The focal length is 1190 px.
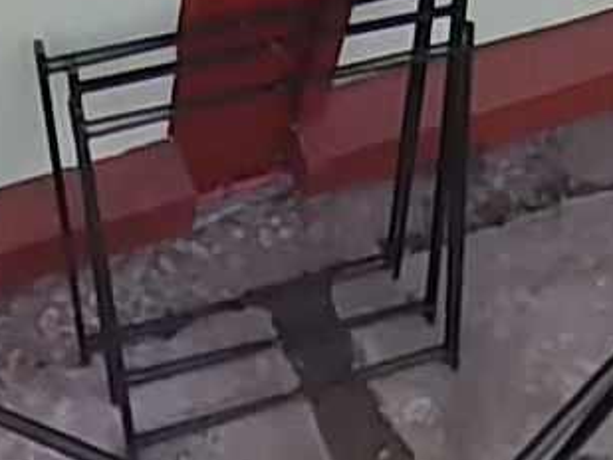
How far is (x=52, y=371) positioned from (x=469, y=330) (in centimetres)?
56.9

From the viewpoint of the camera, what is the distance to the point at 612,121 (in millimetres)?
1902

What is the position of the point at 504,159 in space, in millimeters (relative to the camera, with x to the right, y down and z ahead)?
(299, -107, 1837)

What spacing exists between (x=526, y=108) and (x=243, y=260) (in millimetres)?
518

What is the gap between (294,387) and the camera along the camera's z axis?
156.9 cm

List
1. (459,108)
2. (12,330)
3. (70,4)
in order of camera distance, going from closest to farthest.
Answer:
(70,4) → (459,108) → (12,330)

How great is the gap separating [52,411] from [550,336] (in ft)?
2.242

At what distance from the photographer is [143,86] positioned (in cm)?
133.6

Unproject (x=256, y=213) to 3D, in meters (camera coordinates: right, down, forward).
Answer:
(-0.071, -0.024, 1.710)

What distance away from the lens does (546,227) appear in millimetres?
1783

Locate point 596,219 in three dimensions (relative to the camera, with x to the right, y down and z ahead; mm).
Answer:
(421, -16, 1782)

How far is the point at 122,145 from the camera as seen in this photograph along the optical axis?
55.50 inches

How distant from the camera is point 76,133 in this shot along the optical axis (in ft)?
4.083

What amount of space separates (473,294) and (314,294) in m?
0.226

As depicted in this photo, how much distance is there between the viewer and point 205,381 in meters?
1.546

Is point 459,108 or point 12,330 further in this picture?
point 12,330

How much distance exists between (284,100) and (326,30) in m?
0.146

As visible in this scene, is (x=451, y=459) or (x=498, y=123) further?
(x=498, y=123)

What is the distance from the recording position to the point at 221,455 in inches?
59.53

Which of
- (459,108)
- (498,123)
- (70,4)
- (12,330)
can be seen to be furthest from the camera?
(498,123)

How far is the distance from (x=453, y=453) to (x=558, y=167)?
1.619 ft

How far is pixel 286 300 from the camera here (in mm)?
1640

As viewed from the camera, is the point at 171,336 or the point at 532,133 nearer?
the point at 171,336
